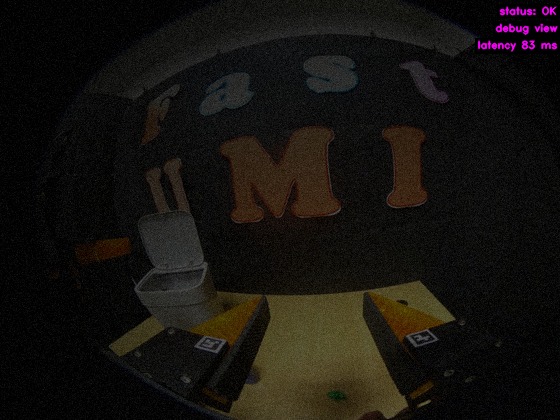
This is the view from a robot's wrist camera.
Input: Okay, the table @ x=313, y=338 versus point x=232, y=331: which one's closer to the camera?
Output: Between the table @ x=313, y=338 and point x=232, y=331, the one closer to the camera is point x=232, y=331.
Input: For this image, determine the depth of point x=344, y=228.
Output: Looking through the camera, point x=344, y=228 is about 56.0 cm away.
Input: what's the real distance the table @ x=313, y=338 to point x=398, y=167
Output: The table @ x=313, y=338 and point x=398, y=167 sit about 63.9 cm from each other.
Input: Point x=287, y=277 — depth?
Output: Point x=287, y=277 appears at a camera distance of 62.2 cm.
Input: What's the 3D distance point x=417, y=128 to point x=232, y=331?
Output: A straight line from point x=417, y=128 to point x=232, y=331 would be 74.5 cm long.
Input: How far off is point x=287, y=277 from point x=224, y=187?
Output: The actual distance between point x=224, y=187 and point x=287, y=277 is close to 41.0 cm.
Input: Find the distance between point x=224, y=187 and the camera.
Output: Point x=224, y=187 sits 59.7 cm from the camera.
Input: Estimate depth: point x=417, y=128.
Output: The z-distance from the camera to point x=417, y=128 is 46.1 cm.
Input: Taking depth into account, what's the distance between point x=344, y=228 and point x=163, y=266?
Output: Measured in 3D, the distance from point x=344, y=228 to point x=163, y=266 is 59.4 cm.
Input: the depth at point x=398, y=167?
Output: Relative to the camera, point x=398, y=167 sits at a depth of 49.7 cm.
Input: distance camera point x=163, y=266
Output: Point x=163, y=266 sits 47.2 cm from the camera.
